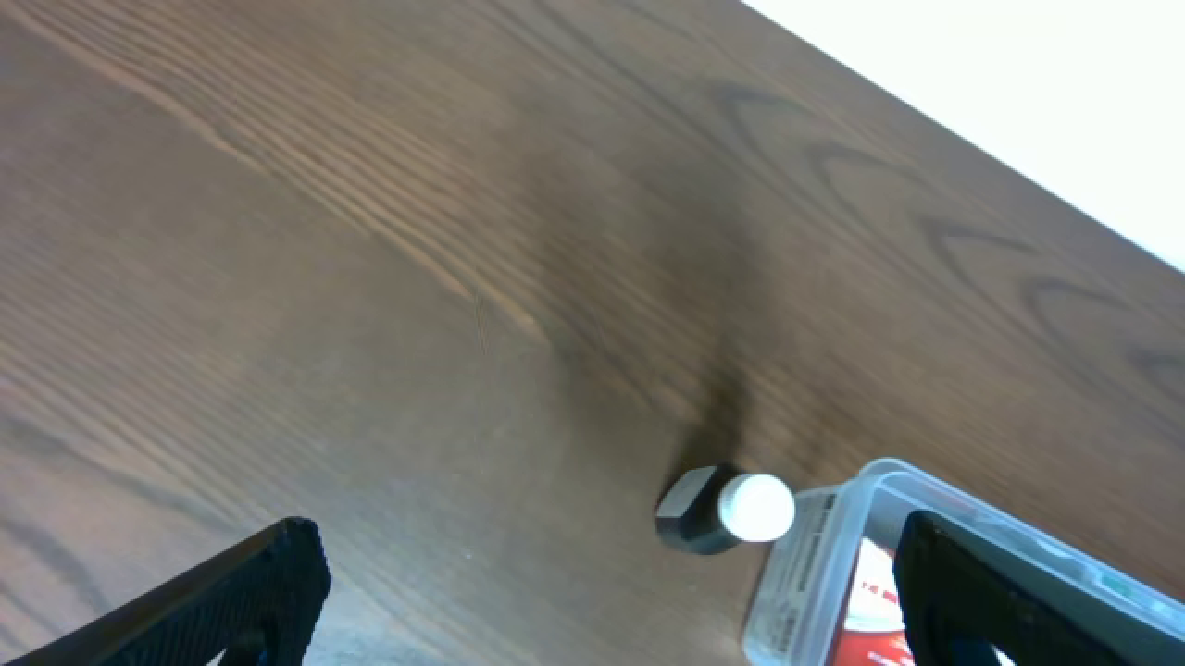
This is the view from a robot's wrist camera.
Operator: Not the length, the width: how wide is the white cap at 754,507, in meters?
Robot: Maybe 0.035 meters.
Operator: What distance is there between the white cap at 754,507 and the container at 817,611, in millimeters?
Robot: I get 67 millimeters.
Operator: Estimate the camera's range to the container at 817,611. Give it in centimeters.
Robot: Somewhere near 28.7 centimeters.
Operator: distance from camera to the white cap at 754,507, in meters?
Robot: Depth: 0.271 meters.
